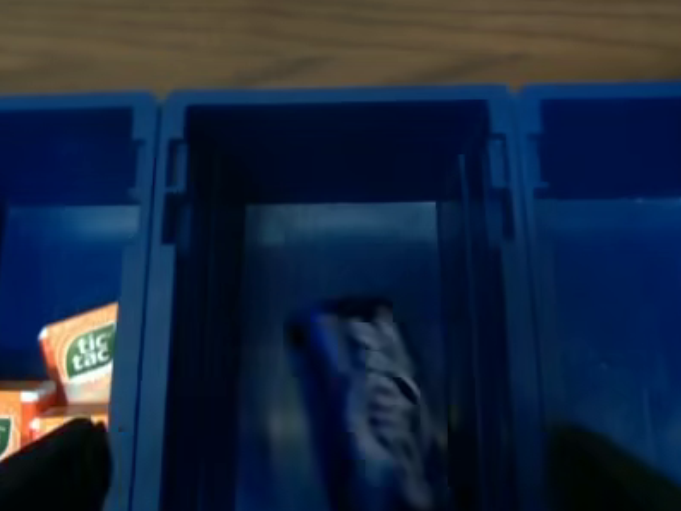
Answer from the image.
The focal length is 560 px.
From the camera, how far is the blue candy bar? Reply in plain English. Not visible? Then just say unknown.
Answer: 173 millimetres from the camera.
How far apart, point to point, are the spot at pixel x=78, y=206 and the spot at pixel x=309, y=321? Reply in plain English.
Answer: Approximately 115 millimetres.
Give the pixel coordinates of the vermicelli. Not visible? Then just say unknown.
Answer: unknown
